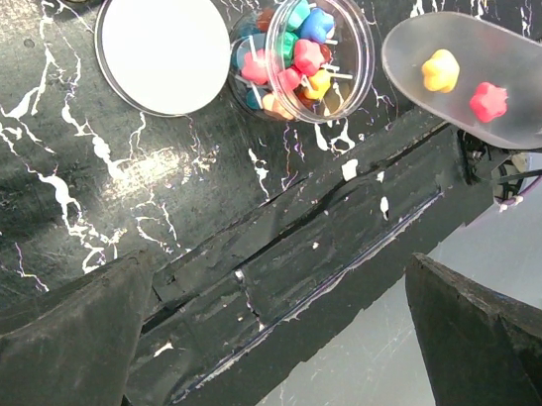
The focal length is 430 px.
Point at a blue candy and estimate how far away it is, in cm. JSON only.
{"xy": [313, 31], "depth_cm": 28.0}
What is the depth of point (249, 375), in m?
0.35
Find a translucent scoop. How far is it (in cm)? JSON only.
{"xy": [502, 59], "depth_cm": 23.6}
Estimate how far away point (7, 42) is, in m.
0.22
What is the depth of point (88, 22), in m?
0.24
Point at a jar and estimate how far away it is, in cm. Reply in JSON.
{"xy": [304, 57], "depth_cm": 27.7}
